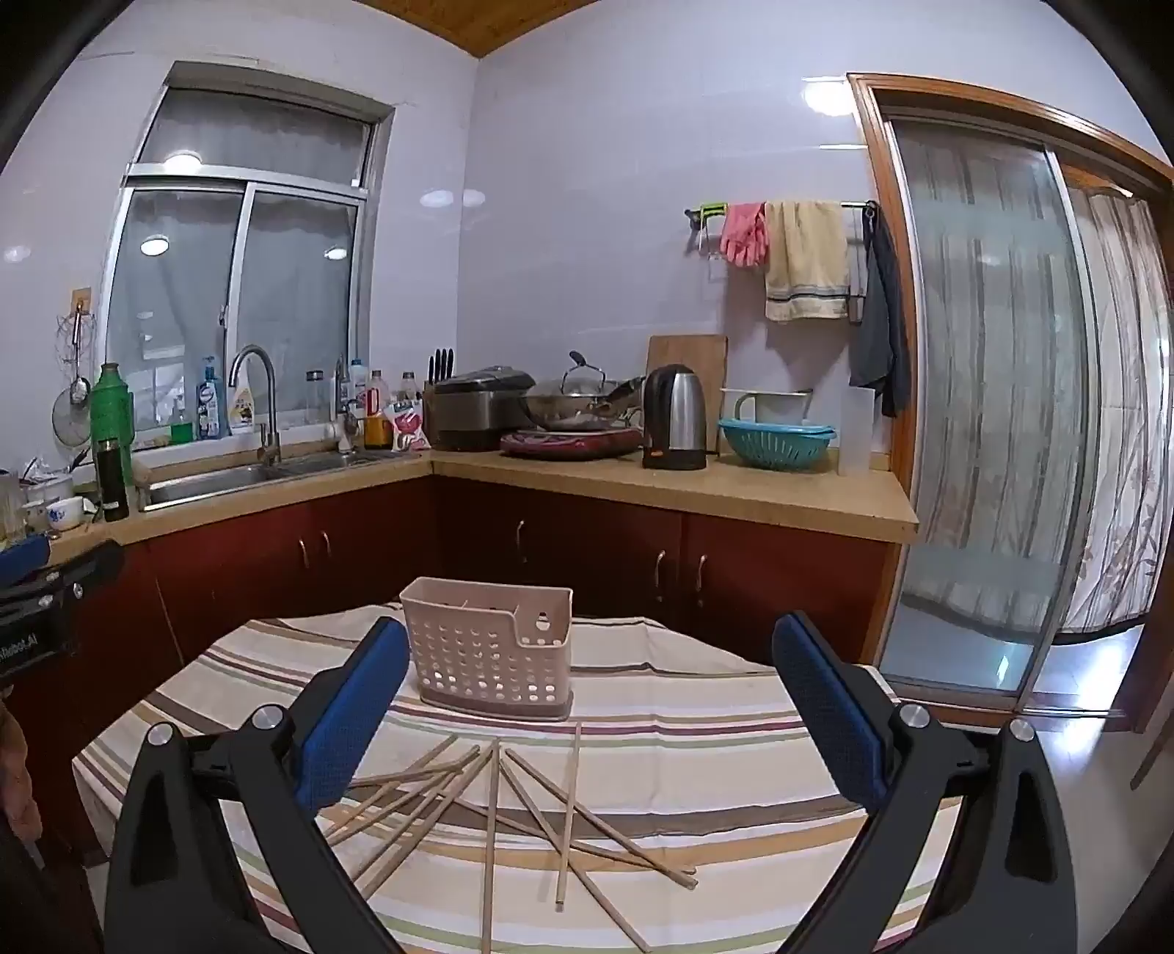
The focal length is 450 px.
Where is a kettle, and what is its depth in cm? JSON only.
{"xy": [674, 398], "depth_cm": 93.9}
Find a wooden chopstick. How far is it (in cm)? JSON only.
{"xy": [540, 820], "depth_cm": 32.0}
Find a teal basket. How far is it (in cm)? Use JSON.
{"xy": [764, 445], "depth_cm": 97.5}
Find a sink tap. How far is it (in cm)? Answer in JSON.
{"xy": [271, 445], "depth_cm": 112.4}
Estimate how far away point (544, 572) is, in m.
1.02
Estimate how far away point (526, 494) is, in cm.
100.5
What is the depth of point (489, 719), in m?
0.46
